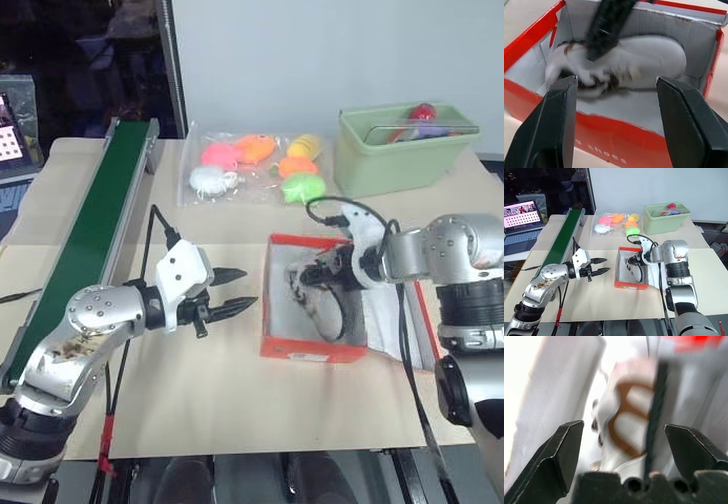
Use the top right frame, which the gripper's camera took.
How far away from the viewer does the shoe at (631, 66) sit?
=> Roughly 25.3 cm.
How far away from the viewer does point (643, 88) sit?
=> Roughly 27.2 cm.
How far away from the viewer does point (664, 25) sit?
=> Roughly 25.8 cm.
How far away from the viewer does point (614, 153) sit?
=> Roughly 21.3 cm.
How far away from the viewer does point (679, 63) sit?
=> Roughly 25.3 cm.
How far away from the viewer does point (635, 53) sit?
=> Roughly 25.3 cm.
